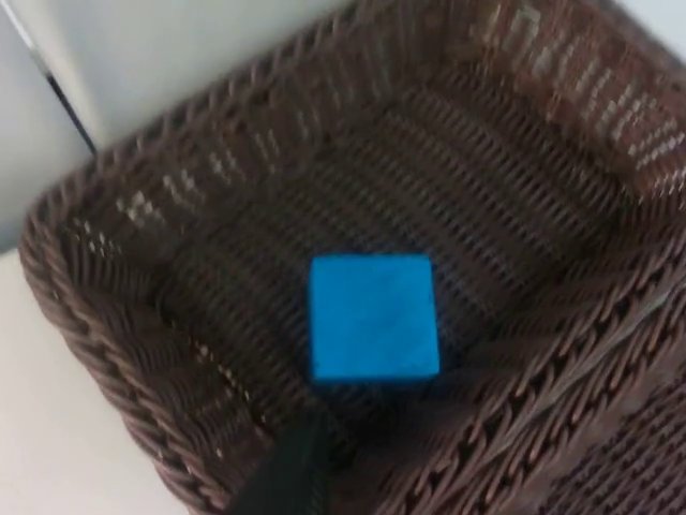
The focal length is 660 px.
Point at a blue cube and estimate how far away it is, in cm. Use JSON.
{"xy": [372, 308], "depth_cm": 25.5}
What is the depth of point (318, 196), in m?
0.332
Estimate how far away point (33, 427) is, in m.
0.298
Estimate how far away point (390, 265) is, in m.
0.262
